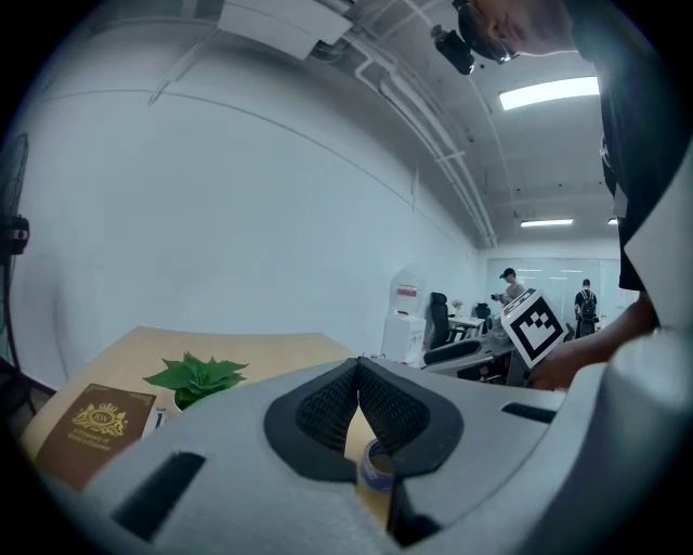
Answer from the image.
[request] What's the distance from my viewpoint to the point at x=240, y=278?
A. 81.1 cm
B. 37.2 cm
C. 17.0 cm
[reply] A. 81.1 cm
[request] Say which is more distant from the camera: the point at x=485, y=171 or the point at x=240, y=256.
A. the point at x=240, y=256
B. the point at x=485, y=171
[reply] B. the point at x=485, y=171
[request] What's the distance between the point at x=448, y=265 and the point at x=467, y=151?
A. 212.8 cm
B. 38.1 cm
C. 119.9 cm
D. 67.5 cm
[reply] A. 212.8 cm
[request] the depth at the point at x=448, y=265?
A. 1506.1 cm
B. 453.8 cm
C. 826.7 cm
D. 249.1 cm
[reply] D. 249.1 cm
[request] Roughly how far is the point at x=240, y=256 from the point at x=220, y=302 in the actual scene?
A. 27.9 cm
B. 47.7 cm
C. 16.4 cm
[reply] A. 27.9 cm
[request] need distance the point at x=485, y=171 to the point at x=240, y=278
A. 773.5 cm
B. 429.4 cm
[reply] B. 429.4 cm
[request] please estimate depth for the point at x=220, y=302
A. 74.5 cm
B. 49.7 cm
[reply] A. 74.5 cm
